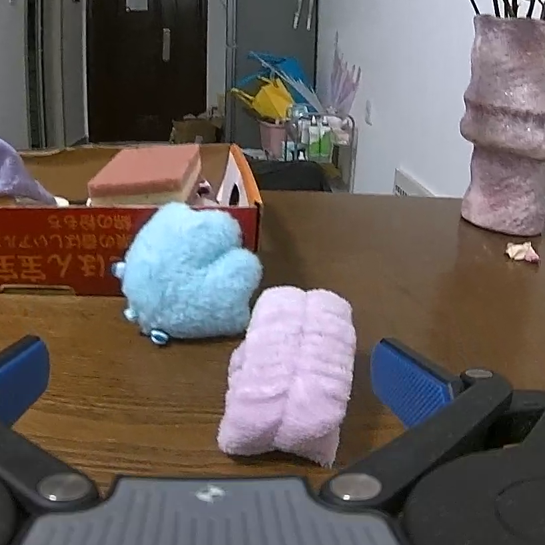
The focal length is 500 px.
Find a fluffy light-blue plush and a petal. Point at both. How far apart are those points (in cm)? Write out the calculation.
Fluffy light-blue plush: at (187, 277), depth ≈ 30.0 cm
Petal: at (521, 251), depth ≈ 42.5 cm
Offset in the image plane ≈ 32.2 cm
Depth offset = 42.5 − 30.0 = 12.5 cm
Distance = √(offset in the image plane² + depth offset²) = √(32.2² + 12.5²) = 34.5 cm
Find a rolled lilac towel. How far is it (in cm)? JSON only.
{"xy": [291, 379], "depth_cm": 19.8}
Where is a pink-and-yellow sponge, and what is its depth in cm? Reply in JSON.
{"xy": [143, 173], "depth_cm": 36.9}
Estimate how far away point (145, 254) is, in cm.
30.2
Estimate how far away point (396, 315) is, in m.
0.338
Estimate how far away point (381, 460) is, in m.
0.063
